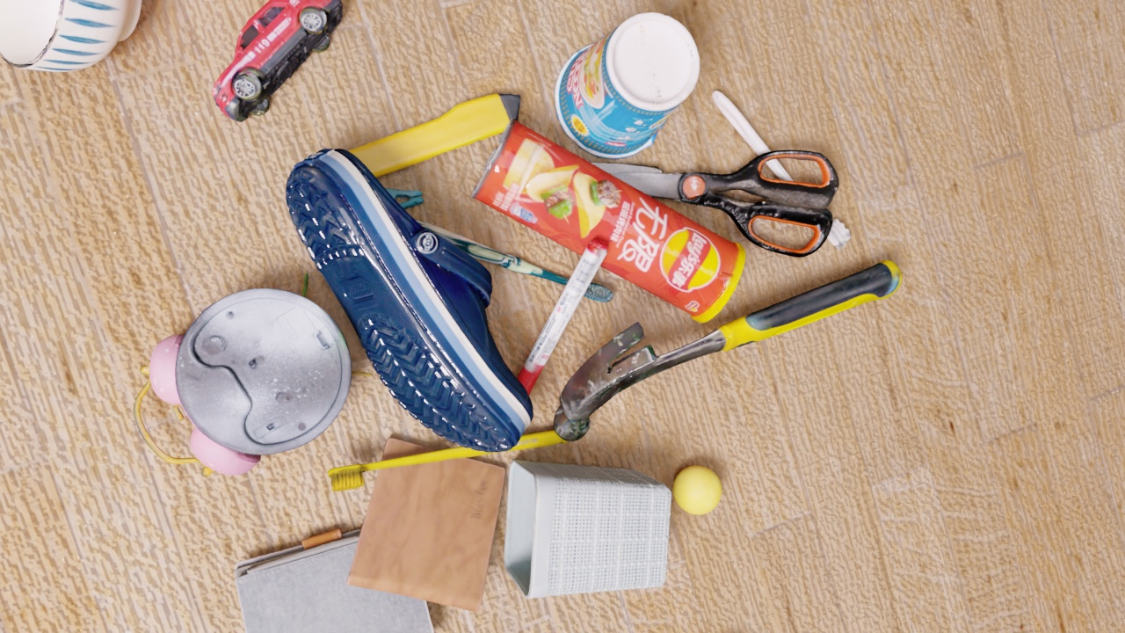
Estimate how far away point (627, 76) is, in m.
0.574
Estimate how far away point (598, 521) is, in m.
0.583
